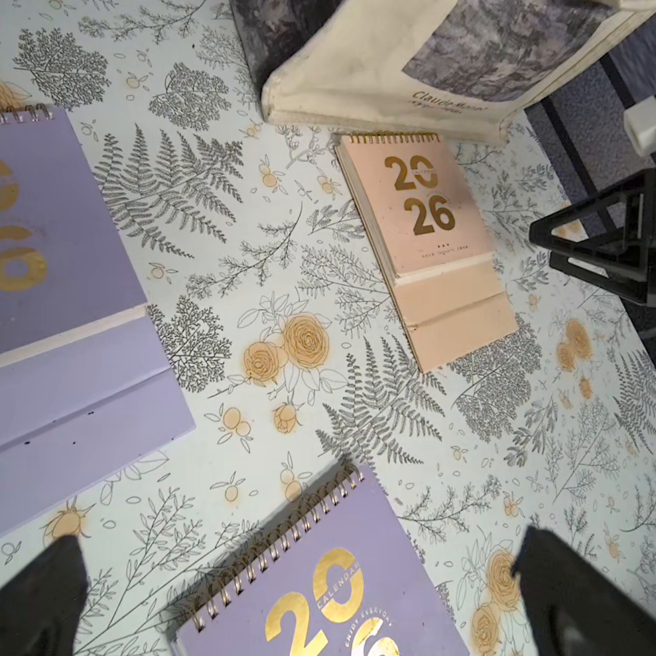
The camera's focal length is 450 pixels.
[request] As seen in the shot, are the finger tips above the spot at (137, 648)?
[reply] yes
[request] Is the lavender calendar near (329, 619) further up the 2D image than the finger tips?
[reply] no
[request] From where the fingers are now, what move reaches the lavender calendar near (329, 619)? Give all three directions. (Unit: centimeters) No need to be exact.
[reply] right: 2, down: 20 and forward: 10
